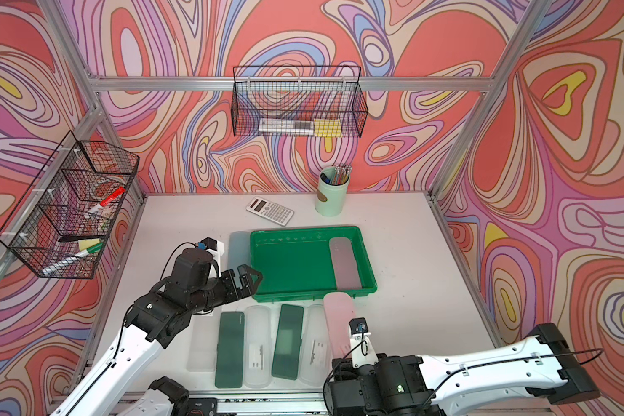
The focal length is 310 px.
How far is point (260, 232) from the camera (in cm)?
103.6
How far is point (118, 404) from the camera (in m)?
0.457
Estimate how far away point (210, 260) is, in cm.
56.2
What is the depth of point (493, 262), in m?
0.950
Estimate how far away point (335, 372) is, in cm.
63.8
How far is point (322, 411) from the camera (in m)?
0.764
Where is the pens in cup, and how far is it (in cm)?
(340, 176), 107.1 cm
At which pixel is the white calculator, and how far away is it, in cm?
(269, 211), 115.8 cm
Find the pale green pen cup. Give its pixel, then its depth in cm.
(331, 199), 109.8 cm
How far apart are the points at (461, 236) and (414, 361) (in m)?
0.807
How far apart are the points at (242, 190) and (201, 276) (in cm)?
74.1
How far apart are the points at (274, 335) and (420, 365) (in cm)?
47.3
